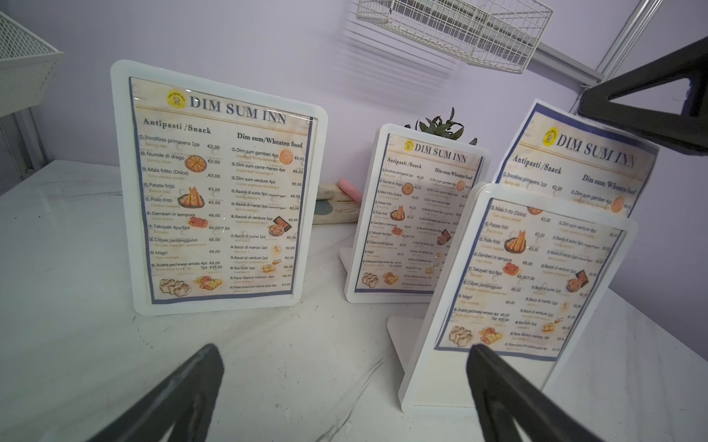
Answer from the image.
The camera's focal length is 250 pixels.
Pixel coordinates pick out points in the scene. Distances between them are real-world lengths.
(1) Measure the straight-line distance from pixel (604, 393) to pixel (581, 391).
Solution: 3.8 centimetres
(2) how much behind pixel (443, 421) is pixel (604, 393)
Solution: 8.1 centimetres
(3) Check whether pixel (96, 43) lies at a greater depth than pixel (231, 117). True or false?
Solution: true
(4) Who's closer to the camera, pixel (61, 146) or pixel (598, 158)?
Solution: pixel (598, 158)
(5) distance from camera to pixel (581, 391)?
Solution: 32.4 centimetres
